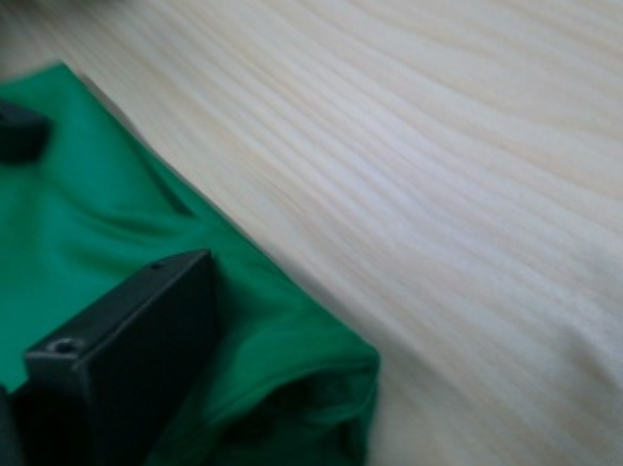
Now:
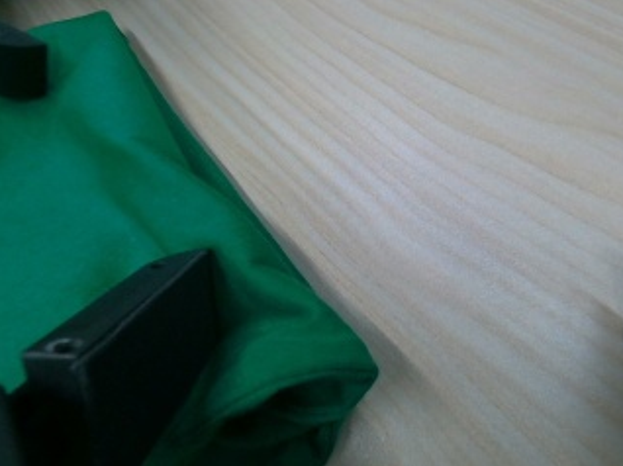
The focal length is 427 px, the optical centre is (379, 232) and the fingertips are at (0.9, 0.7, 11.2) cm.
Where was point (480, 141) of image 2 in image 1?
[483, 143]
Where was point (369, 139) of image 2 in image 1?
[379, 145]
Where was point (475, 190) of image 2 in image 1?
[481, 190]
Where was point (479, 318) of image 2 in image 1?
[493, 308]
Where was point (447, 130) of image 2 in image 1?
[452, 133]
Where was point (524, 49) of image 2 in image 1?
[518, 53]
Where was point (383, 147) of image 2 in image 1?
[392, 152]
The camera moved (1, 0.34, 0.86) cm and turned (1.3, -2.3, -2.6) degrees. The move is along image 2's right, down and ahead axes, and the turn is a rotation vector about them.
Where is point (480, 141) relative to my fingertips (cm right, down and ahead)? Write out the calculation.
In image 1: (483, 143)
Lens distortion: small
With the camera's turn undone = (483, 143) rotated by (-1.3, 2.3, 2.6) degrees = (505, 157)
Shift in x = 505 − 480 = 25 px
Pixels from centre = 505 − 379 = 126 px
Depth = (focal length × move right − pixels from centre × move ahead) / shift = (427 × 1 − 126 × 0.86) / 25 = (427 − 108.36) / 25 = 318.64 / 25 = 12.7 cm
Right of the camera = (x − centre x) × depth / focal length = (480 − 379) × 12.7 / 427 = 3.0 cm
Down from the camera = (y − centre y) × depth / focal length = (141 − 232) × 12.7 / 427 = -2.7 cm
From the fingertips = (right, down, depth) − fingertips = (3.0, -2.7, 12.7) − (0.9, 0.7, 11.2) = (2.1, -3.4, 1.5) cm
Would closing now pinch that exact spot? no
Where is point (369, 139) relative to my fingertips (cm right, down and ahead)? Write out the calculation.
In image 1: (379, 145)
Lens distortion: small
With the camera's turn undone = (379, 145) rotated by (-1.3, 2.3, 2.6) degrees = (400, 155)
Shift in x = 400 − 369 = 31 px
Pixels from centre = 400 − 379 = 21 px
Depth = (focal length × move right − pixels from centre × move ahead) / shift = (427 × 1 − 21 × 0.86) / 31 = (427 − 18.06) / 31 = 408.94 / 31 = 13.2 cm
Right of the camera = (x − centre x) × depth / focal length = (369 − 379) × 13.2 / 427 = -0.3 cm
Down from the camera = (y − centre y) × depth / focal length = (139 − 232) × 13.2 / 427 = -2.9 cm
From the fingertips = (right, down, depth) − fingertips = (-0.3, -2.9, 13.2) − (0.9, 0.7, 11.2) = (-1.2, -3.6, 2.0) cm
Would closing now pinch that exact spot? no
